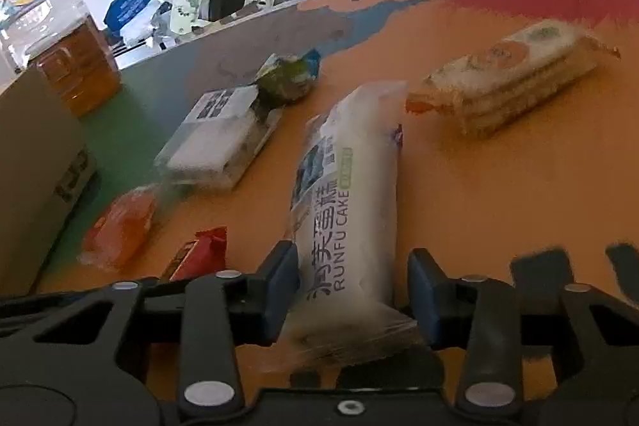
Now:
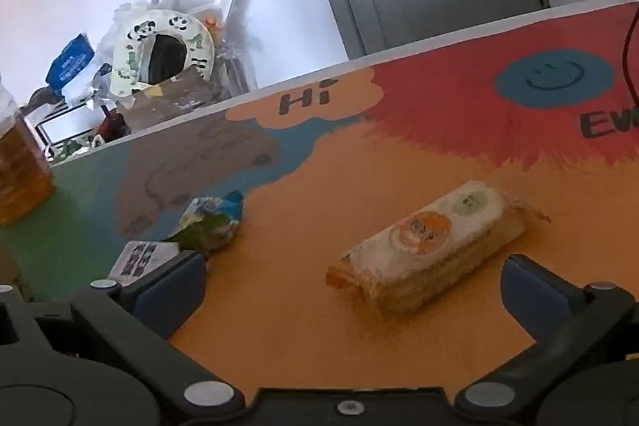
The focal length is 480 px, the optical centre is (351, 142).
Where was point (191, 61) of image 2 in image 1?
out of view
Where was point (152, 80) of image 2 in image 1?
[212, 17]
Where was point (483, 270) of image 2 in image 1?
[560, 96]
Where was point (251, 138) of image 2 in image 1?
[324, 21]
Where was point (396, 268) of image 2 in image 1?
[477, 81]
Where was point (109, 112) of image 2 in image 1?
[167, 52]
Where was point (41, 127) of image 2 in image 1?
hidden
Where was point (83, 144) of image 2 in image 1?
hidden
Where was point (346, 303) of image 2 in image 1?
[425, 130]
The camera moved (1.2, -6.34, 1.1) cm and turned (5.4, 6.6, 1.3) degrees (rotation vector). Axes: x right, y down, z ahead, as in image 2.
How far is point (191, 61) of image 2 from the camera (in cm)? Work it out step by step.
Match in image 1: out of view, so can't triangulate
Depth ≈ 158.7 cm
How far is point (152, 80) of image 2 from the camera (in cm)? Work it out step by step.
Match in image 1: (212, 17)
Lens distortion: too large to triangulate
Depth ≈ 162.1 cm
